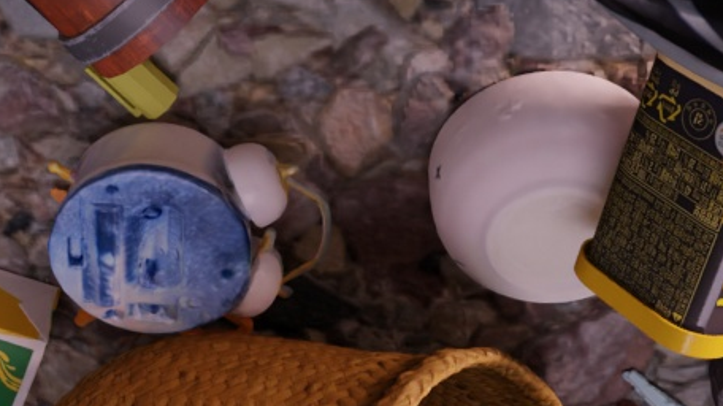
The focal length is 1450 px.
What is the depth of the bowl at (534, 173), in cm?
62.7
